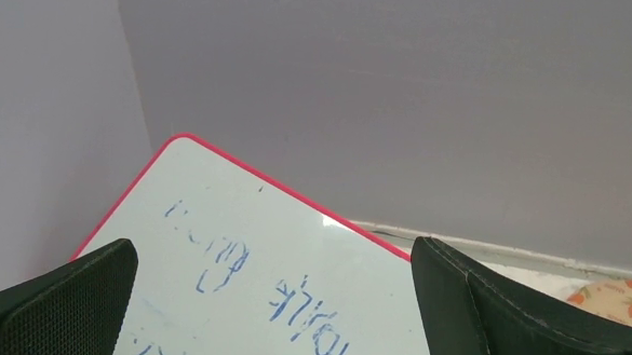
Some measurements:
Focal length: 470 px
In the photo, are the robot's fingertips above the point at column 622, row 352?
Yes.
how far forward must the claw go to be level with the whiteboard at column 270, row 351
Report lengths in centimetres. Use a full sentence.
The approach depth from the fingertips to the whiteboard at column 270, row 351 is about 7.3 centimeters.
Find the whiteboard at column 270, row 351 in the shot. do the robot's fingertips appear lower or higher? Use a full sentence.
In the shot, the robot's fingertips appear higher than the whiteboard at column 270, row 351.
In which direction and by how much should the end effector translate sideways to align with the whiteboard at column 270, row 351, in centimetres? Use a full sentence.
Compared with the fingertips, the whiteboard at column 270, row 351 sits off to the side by 1.4 centimeters to the left.
